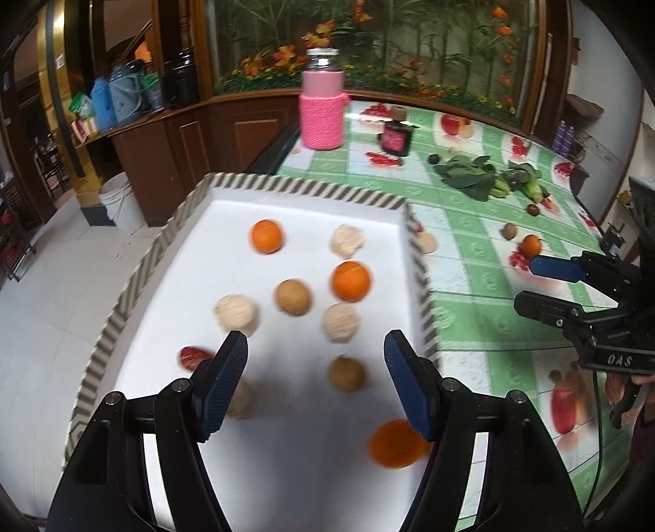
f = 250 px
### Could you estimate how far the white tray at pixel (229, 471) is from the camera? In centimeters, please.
11.2 centimeters

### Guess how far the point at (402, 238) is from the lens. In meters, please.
0.249 meters

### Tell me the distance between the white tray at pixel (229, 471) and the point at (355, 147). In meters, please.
0.490 meters

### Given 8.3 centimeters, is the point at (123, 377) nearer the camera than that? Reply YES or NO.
NO

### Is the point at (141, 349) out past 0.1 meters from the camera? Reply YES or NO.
YES

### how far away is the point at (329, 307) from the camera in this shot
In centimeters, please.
17.7 centimeters

